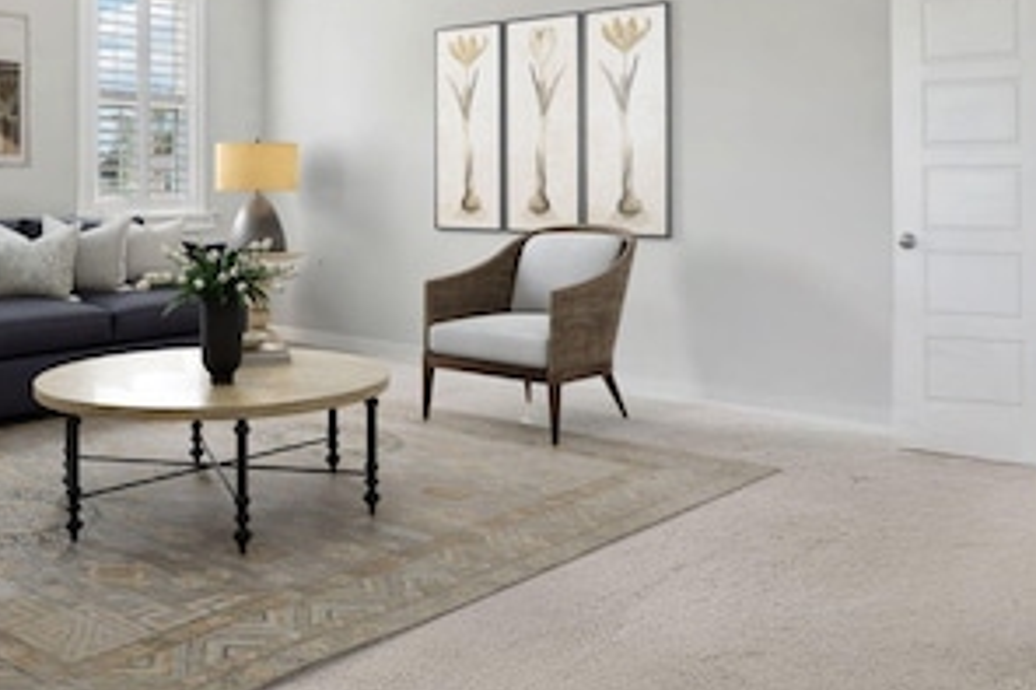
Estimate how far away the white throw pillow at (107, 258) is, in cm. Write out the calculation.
Endpoints: (106, 218), (98, 292)
Physical size ≈ 39.4 cm
Size in pixels = √((106 − 98)² + (292 − 218)²) = 74 px
Focal length ≈ 1100 px
Distance = focal length × physical size ÷ size in pixels = 1100 × 39.4 ÷ 74 = 585.7 cm
